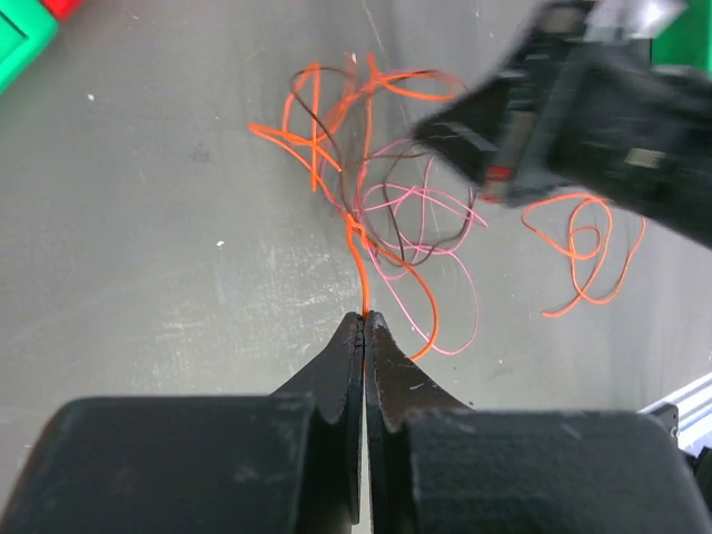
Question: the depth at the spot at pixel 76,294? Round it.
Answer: Approx. 25 cm

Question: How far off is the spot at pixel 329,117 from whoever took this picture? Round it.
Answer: Approx. 30 cm

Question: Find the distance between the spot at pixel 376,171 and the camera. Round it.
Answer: Approx. 33 cm

